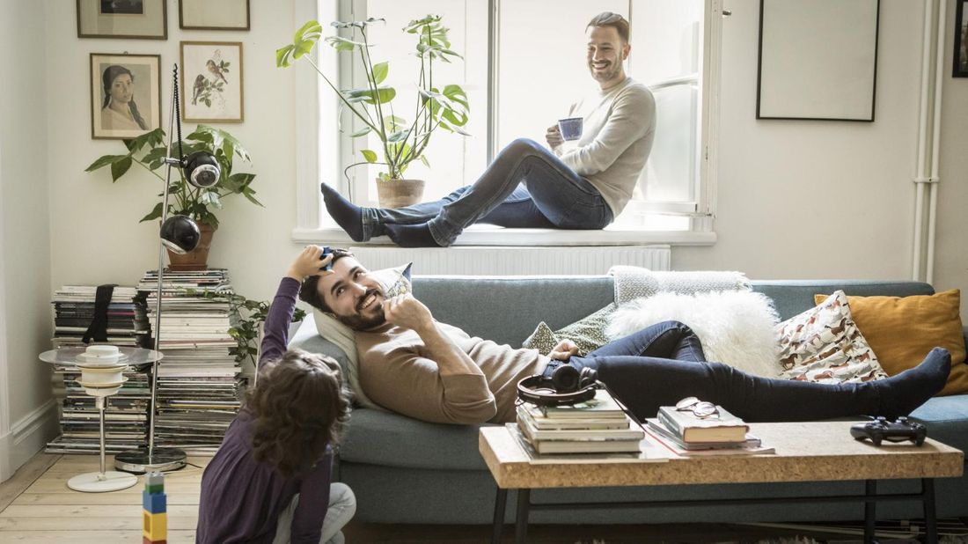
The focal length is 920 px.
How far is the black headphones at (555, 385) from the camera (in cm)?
194.1
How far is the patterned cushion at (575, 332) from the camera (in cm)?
306.6
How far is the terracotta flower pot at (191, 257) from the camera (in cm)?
365.6
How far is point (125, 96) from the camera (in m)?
3.79
